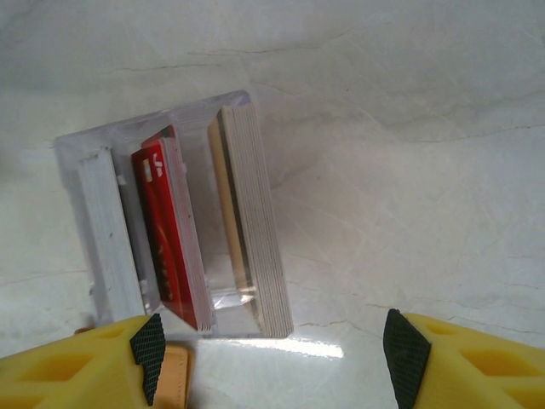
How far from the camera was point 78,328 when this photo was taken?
0.222 m

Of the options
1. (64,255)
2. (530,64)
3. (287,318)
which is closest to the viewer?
(287,318)

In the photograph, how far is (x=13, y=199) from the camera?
0.706 ft

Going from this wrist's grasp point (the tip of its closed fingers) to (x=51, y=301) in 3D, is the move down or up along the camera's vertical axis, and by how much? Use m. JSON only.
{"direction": "down", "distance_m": 0.029}

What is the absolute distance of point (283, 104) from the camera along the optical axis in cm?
19.0

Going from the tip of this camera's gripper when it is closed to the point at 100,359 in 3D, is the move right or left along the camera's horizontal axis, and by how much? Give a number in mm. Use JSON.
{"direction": "left", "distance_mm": 35}

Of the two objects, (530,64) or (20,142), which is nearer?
(530,64)

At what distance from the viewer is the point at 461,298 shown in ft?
0.633

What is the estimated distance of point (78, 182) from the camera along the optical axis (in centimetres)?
14.8

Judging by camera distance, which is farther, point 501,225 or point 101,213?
point 501,225

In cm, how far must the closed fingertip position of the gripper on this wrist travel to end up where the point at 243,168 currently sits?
5.4

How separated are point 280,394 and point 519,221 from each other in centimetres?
17.5

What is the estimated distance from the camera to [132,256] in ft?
0.496

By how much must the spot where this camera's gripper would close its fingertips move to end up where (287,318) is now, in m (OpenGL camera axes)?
(0.006, -0.007, -0.032)

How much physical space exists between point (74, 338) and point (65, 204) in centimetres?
16.3

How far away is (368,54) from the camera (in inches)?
7.18

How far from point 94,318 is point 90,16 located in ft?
0.616

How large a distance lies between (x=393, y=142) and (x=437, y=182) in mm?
33

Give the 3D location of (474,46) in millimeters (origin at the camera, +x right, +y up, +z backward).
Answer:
(110, 85, -176)

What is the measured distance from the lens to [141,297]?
155 millimetres

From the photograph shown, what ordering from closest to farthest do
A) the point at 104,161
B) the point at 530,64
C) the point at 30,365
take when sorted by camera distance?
the point at 30,365, the point at 104,161, the point at 530,64

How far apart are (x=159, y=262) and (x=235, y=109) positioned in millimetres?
98

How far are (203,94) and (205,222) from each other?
7.6cm

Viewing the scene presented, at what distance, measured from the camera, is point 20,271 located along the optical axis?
0.221m

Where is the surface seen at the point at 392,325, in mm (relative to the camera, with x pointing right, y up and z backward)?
(32, -31, -87)

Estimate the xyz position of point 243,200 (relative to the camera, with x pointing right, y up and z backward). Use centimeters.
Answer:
(-0.9, 0.2, -11.7)
